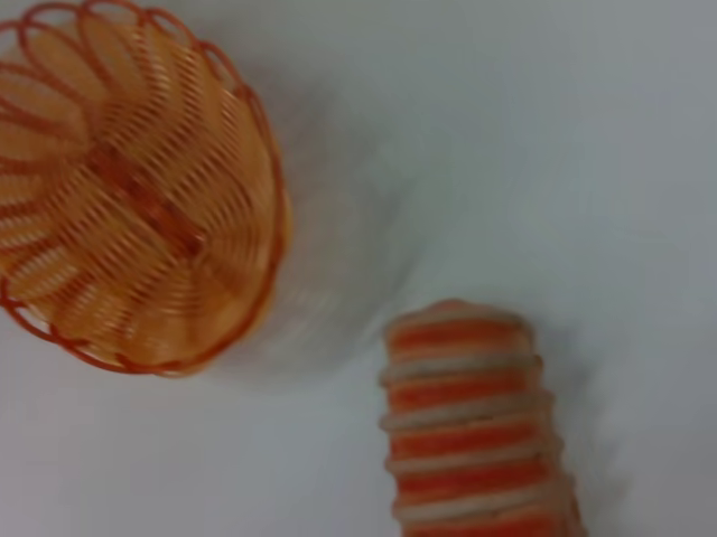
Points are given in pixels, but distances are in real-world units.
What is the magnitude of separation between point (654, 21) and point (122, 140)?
0.745ft

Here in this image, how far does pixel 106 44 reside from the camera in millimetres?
294

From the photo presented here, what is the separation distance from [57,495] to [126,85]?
0.179 meters

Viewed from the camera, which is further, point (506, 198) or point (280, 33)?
point (280, 33)

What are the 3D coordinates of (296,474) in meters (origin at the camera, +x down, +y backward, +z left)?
(0.080, -0.267, 0.027)

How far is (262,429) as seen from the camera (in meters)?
0.274

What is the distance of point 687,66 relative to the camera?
26.4 centimetres

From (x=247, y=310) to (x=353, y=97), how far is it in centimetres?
10.8

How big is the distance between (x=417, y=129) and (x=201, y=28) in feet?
0.397

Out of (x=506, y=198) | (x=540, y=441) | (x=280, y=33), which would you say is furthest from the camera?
(x=280, y=33)

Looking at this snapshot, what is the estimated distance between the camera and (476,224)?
271 mm

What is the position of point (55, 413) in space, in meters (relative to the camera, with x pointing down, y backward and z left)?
(0.062, -0.298, 0.135)

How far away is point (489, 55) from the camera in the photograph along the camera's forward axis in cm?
28.6

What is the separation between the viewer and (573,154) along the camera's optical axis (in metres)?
0.268

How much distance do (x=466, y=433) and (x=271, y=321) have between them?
10.0cm

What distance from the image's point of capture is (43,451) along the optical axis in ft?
0.969

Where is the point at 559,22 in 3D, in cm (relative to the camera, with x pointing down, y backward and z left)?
(-10.2, -28.1, -8.0)

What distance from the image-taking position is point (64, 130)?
1.008 ft

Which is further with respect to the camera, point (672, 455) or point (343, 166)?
point (343, 166)

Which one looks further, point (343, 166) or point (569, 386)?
point (343, 166)

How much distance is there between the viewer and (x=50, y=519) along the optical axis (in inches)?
11.33

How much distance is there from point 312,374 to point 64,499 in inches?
4.69

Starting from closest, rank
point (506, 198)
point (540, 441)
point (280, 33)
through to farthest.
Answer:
point (540, 441), point (506, 198), point (280, 33)
